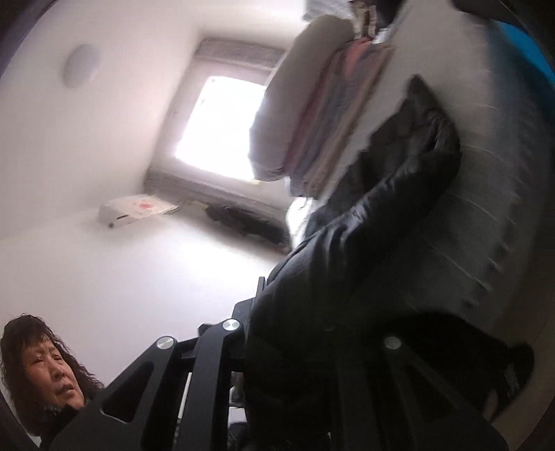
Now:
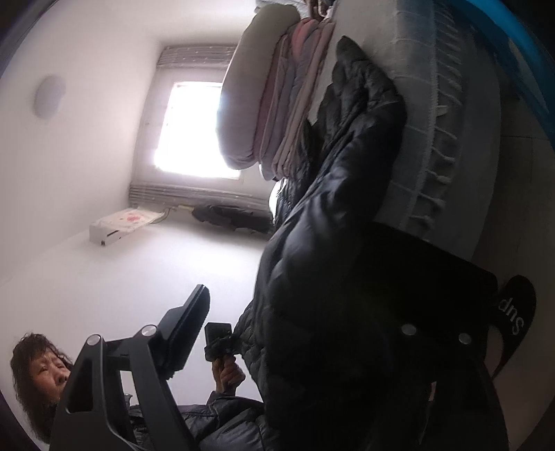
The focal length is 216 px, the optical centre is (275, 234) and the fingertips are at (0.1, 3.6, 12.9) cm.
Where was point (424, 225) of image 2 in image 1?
[469, 306]
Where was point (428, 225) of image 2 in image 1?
[473, 307]
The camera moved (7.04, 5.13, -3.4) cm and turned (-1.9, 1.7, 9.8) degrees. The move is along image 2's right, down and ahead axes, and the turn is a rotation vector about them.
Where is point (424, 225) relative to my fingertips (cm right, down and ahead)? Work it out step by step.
Same point in image 1: (469, 306)
Lens distortion: too large to triangulate
Depth by eye ≈ 19.8 cm
Right of the camera ≈ 16.6 cm
Down from the camera ≈ -1.0 cm
Offset = (right, down, depth) - fingertips = (16.6, -1.0, 19.8) - (0.1, 3.6, 12.9) = (16.5, -4.6, 6.9) cm
If I closed now, would that point be between the fingertips? no
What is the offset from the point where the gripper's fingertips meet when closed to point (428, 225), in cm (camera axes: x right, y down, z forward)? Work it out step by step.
Same point in image 1: (473, 307)
Lens distortion: too large to triangulate
Depth by eye ≈ 19.6 cm
Right of the camera ≈ 17.1 cm
Down from the camera ≈ -1.0 cm
Offset = (right, down, depth) - fingertips = (17.1, -1.0, 19.6) - (0.1, 3.6, 12.9) = (17.0, -4.6, 6.7) cm
If I closed now, would that point be between the fingertips? no
